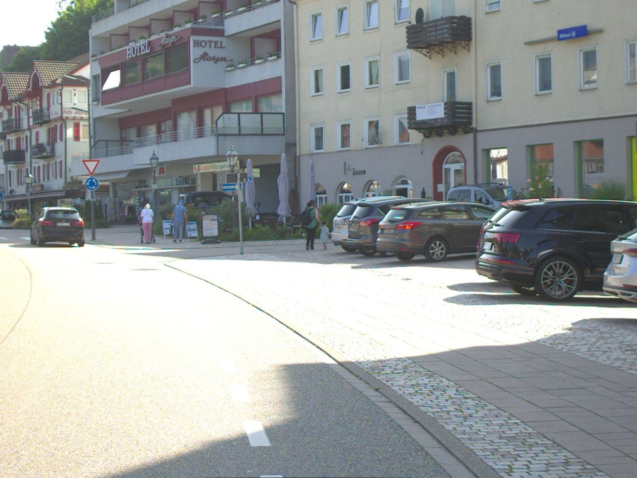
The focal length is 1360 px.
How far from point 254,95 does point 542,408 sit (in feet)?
221

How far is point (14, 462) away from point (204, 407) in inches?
108

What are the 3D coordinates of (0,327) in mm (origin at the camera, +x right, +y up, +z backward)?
(-4285, -1179, -18304)

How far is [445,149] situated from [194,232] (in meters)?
12.6

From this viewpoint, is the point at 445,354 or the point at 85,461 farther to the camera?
the point at 445,354

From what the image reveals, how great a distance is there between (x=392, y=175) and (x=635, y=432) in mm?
55216

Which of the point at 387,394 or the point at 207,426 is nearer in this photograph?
the point at 207,426

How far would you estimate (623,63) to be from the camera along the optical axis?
51.9 metres

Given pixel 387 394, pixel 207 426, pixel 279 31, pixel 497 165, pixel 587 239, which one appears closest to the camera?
pixel 207 426

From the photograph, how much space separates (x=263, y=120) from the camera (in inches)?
2822

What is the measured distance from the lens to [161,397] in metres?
11.4

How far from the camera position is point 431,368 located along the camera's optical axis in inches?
536

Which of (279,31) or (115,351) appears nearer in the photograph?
(115,351)

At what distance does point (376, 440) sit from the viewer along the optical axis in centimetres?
936

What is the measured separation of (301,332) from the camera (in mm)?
17930

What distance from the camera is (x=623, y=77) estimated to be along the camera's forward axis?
171 feet

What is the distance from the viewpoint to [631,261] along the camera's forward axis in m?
18.2

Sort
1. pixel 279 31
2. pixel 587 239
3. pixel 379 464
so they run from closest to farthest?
pixel 379 464 < pixel 587 239 < pixel 279 31

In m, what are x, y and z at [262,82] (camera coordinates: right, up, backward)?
(-3.11, 8.68, -76.26)

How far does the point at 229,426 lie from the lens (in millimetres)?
9979

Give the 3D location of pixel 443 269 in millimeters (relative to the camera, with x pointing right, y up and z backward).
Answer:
(2927, -700, -32001)

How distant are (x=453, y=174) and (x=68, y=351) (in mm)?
46979

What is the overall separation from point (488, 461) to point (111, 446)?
8.11 feet
